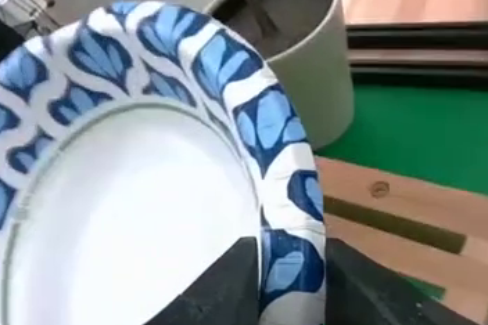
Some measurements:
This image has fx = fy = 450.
- distance camera the shallow white bowl at pixel column 100, row 188
(Unit: inches) Digits only.
= 7.4
- Please say if the shallow white bowl at pixel column 100, row 188 is on the left or right of the tool.
= left
